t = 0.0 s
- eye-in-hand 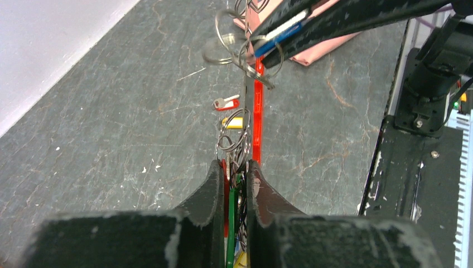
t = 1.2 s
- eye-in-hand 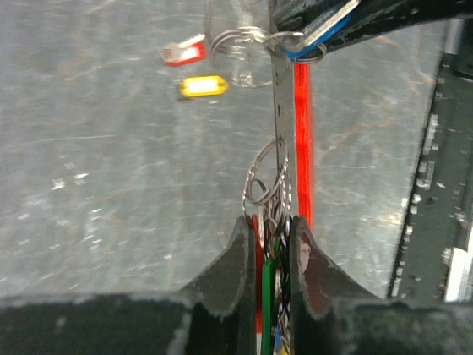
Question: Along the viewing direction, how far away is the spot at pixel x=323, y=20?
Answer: Roughly 9.2 centimetres.

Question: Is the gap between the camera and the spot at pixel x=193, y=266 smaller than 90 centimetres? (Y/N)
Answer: Y.

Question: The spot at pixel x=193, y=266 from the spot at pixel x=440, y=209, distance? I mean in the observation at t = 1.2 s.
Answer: Roughly 25.0 centimetres.

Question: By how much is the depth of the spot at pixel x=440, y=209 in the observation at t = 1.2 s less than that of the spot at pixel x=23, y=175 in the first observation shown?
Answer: 11.7 centimetres.

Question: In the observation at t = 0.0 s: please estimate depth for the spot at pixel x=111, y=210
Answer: Roughly 40.1 centimetres.

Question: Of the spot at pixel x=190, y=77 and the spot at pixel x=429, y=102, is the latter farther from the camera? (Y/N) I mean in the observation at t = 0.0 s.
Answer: N.

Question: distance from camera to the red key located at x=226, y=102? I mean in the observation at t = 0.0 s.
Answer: Roughly 47.7 centimetres.

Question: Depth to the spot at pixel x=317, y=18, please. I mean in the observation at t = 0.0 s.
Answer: Roughly 8.1 centimetres.

